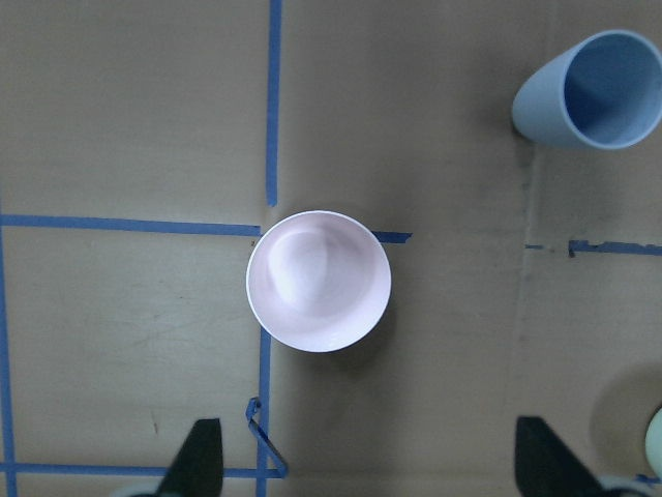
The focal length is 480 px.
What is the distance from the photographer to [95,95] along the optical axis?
406 mm

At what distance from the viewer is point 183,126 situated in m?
0.41

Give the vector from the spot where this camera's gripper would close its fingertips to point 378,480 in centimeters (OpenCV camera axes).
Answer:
(3.0, 17.3, 31.5)

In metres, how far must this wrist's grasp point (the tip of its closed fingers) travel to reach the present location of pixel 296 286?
0.28

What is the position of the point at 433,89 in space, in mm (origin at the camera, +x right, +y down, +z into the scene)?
(86, -139, 420)

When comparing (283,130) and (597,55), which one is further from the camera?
(283,130)

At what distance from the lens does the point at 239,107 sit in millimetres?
414

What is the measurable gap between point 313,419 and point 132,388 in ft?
0.57

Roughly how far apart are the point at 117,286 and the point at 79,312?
0.141 ft

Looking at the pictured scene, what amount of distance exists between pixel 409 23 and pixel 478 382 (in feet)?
1.10

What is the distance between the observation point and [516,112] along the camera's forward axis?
1.357ft

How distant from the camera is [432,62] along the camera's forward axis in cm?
41.6

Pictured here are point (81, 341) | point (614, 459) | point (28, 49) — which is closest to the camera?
point (28, 49)

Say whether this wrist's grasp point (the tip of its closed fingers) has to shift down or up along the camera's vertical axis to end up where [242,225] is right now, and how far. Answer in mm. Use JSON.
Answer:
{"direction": "up", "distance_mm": 79}

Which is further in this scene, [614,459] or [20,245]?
[614,459]

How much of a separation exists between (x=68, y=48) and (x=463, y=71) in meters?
0.34

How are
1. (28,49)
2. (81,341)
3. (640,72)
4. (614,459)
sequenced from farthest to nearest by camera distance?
(614,459), (81,341), (28,49), (640,72)

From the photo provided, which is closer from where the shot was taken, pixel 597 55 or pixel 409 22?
pixel 597 55

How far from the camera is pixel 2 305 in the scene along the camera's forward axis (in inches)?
16.91

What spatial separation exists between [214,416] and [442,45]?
0.40 m

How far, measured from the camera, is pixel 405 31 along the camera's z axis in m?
0.41

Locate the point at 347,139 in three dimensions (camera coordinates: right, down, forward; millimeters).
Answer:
(10, -96, 422)

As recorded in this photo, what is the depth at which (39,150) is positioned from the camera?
0.41m

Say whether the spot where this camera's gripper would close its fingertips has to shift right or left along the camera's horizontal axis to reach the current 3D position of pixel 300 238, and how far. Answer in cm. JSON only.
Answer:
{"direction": "left", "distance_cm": 4.3}

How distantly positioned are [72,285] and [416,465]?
14.48 inches

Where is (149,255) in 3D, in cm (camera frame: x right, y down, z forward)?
(-16.7, 0.7, 42.9)

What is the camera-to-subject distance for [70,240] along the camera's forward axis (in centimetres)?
42.4
